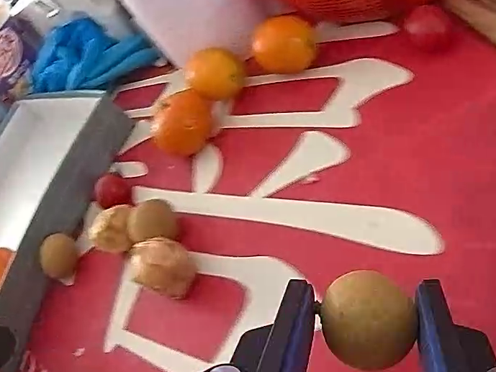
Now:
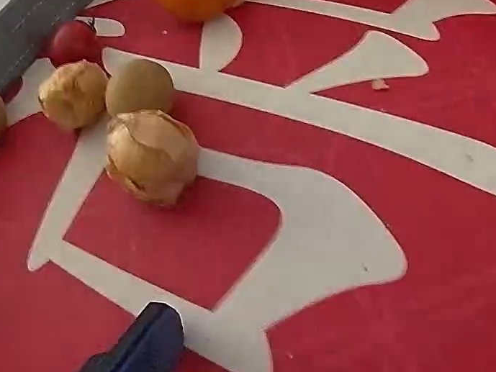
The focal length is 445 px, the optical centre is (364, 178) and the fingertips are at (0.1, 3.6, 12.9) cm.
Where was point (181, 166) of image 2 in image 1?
[175, 273]
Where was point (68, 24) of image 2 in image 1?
[105, 174]
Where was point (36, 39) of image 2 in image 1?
[88, 186]
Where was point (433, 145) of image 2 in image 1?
[348, 220]
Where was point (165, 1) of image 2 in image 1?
[160, 146]
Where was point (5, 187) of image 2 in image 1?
[85, 299]
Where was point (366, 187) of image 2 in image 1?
[301, 263]
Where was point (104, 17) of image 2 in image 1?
[131, 160]
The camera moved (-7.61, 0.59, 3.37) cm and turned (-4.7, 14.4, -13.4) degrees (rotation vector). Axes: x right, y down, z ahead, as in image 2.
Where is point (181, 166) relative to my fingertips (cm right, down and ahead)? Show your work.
Match in image 1: (175, 273)
Lens distortion: too large to triangulate
Depth ≈ 12.2 cm
Right of the camera ≈ -5.3 cm
Down from the camera ≈ -0.3 cm
From the fingertips = (right, down, depth) − fingertips = (-5.3, -0.3, 12.2) − (0.1, 3.6, 12.9) = (-5.4, -3.9, -0.7) cm
Would the fingertips close on that exact spot? no
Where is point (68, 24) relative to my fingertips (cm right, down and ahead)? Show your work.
Match in image 1: (105, 174)
Lens distortion: large, but it mostly cancels out here
Without the rotation = (105, 174) rotated by (4.7, -14.4, 13.4) degrees = (-63, 44)
Parallax in x = -63 − 68 = -131 px
Pixels from centre = -63 − 364 = -427 px
Depth = (focal length × move right − pixels from centre × move ahead) / parallax = (445 × (-7.61) − (-427) × 3.37) / (-131) = (-3386.45 − (-1438.99)) / (-131) = -1947.46 / (-131) = 14.9 cm
Right of the camera ≈ -12.5 cm
Down from the camera ≈ -6.5 cm
From the fingertips = (right, down, depth) − fingertips = (-12.5, -6.5, 14.9) − (0.1, 3.6, 12.9) = (-12.6, -10.1, 2.0) cm
Would the fingertips close on that exact spot? no
